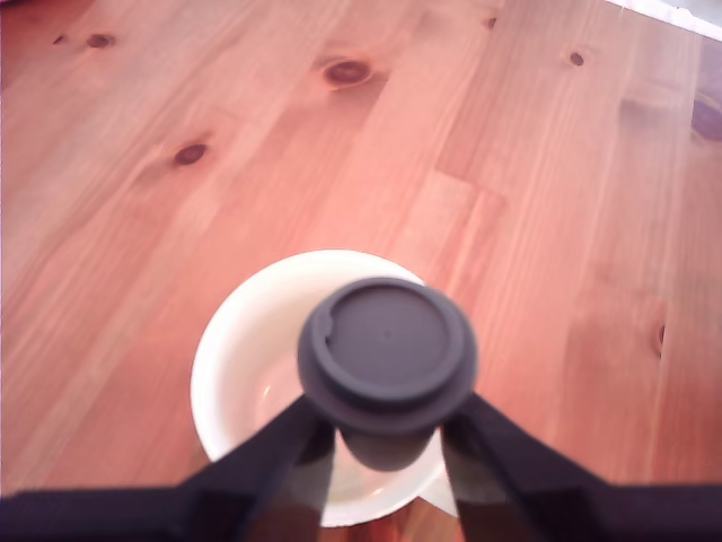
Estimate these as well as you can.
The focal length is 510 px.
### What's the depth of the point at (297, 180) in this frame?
27.3 cm, roughly.

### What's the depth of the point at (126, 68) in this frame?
29.3 cm, roughly.

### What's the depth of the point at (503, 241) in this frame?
27.0 cm, roughly.

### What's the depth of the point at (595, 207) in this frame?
28.6 cm, roughly.

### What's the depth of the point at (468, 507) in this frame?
9.8 cm, roughly.

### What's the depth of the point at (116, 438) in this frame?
20.9 cm, roughly.

